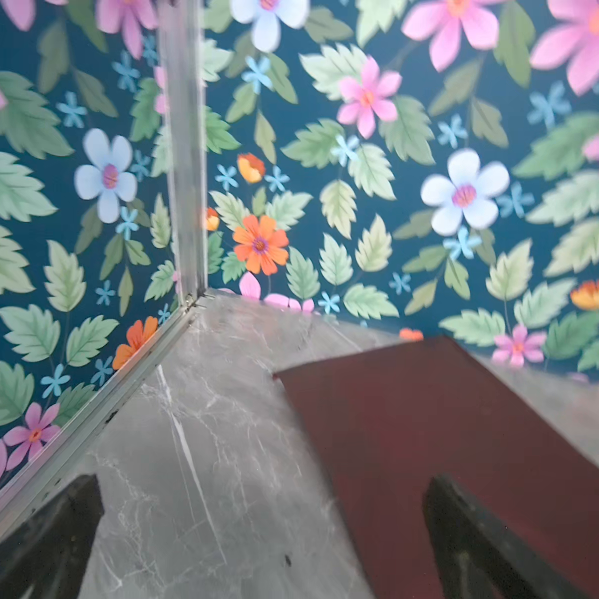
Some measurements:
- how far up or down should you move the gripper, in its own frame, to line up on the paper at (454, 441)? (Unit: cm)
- 17.7 centimetres down
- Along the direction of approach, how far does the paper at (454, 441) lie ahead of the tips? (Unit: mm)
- 175 millimetres
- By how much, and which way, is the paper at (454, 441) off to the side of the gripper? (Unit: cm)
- 18.8 centimetres to the right
